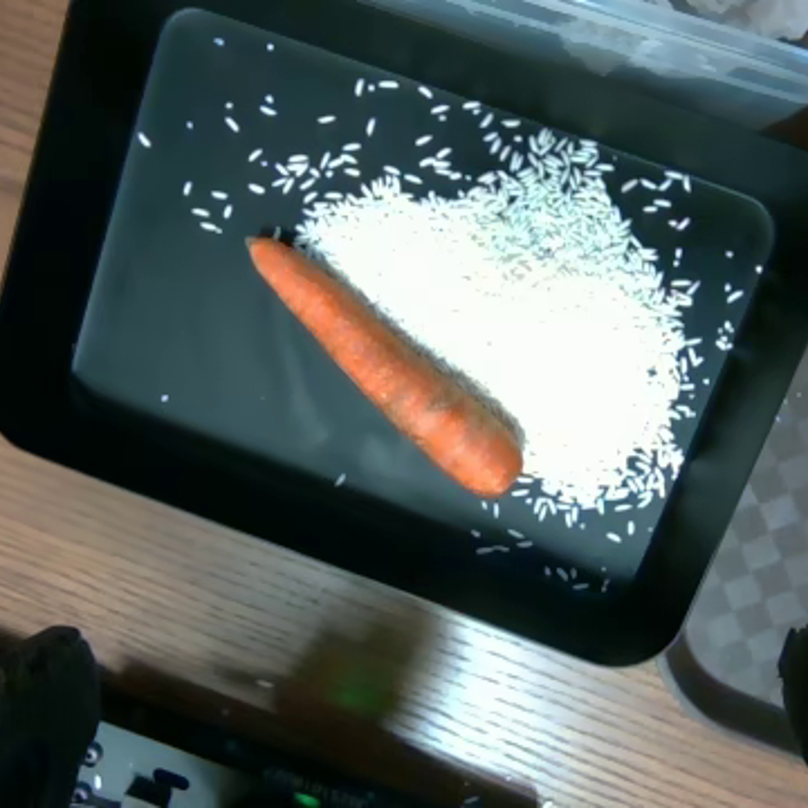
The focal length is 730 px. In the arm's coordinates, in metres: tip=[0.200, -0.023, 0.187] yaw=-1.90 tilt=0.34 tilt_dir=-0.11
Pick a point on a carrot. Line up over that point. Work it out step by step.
Carrot: pixel (456, 429)
Spot straight below the gripper: (466, 439)
Error right in the image ≈ -0.004 m
Error up in the image ≈ 0.004 m
Image right, in the arm's axes = (cos(yaw), sin(yaw)) = (cos(-1.90), sin(-1.90)) = (-0.323, -0.946)
Image up, in the arm's axes = (-sin(yaw), cos(yaw)) = (0.946, -0.323)
Move = error right × image right + error up × image up = -0.004 × (-0.323, -0.946) + 0.004 × (0.946, -0.323) = (0.005, 0.002) m
Target = tip + move = (0.200, -0.023) + (0.005, 0.002) = (0.205, -0.021) m
Length of the move = √(0.005² + 0.002²) = 0.005 m
Lined up before the move (within 0.02 m)? 0.005 < 0.02, so yes
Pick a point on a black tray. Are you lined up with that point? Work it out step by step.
Black tray: pixel (147, 340)
Spot straight below the gripper: (466, 439)
Error right in the image ≈ -0.133 m
Error up in the image ≈ 0.034 m
Image right, in the arm's axes = (cos(yaw), sin(yaw)) = (cos(-1.90), sin(-1.90)) = (-0.323, -0.946)
Image up, in the arm's axes = (-sin(yaw), cos(yaw)) = (0.946, -0.323)
Move = error right × image right + error up × image up = -0.133 × (-0.323, -0.946) + 0.034 × (0.946, -0.323) = (0.075, 0.115) m
Target = tip + move = (0.200, -0.023) + (0.075, 0.115) = (0.275, 0.092) m
Length of the move = √(0.075² + 0.115²) = 0.137 m
Lined up (within 0.02 m)? 0.137 ≥ 0.02, so no
